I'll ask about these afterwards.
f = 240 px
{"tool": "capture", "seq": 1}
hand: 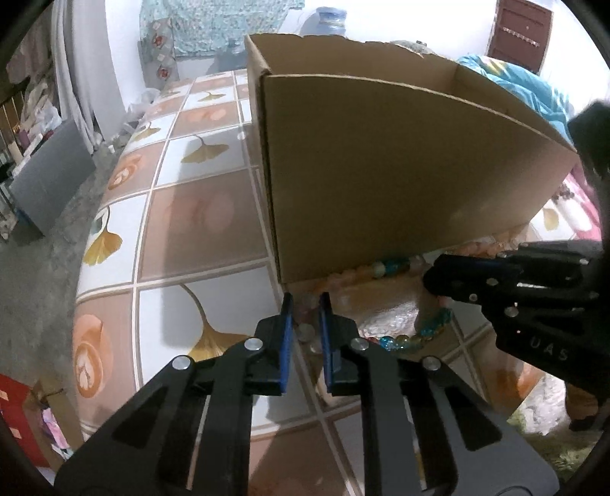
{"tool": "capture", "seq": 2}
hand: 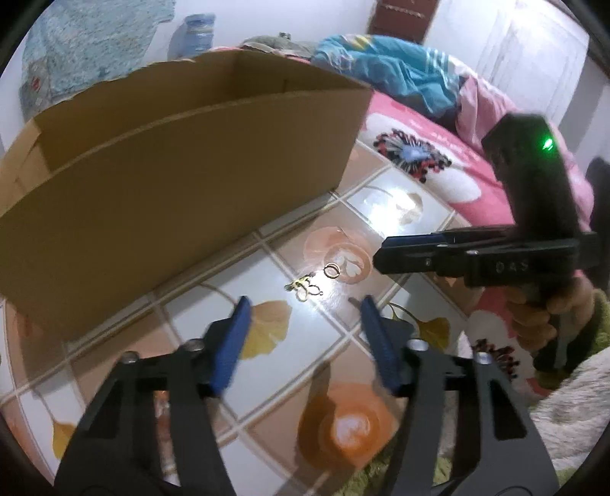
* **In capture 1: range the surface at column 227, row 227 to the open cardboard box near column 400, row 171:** 12.2 cm
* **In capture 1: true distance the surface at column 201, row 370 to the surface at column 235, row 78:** 53.2 cm
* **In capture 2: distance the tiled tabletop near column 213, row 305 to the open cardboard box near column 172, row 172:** 9.3 cm
